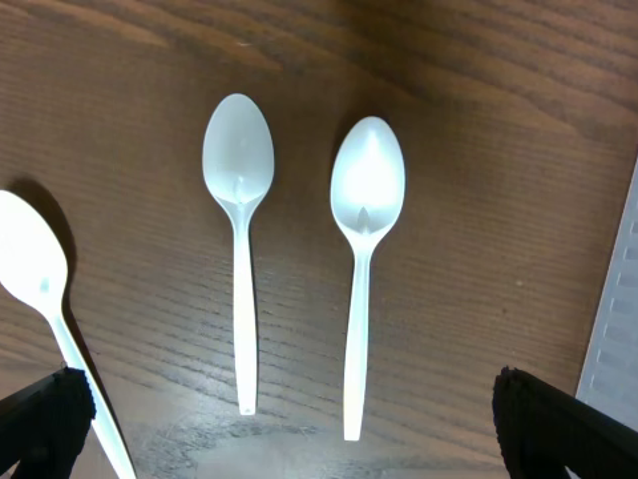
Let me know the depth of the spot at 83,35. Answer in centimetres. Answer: Around 22.1 cm.
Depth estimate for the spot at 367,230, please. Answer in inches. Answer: I'd estimate 8.8 in.
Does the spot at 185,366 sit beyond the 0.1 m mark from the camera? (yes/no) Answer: Yes
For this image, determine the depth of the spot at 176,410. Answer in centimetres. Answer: It's roughly 22.8 cm from the lens.
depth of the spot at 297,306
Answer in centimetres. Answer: Maybe 23.2 cm.
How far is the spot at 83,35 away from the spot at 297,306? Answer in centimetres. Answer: Somewhere around 18.5 cm.
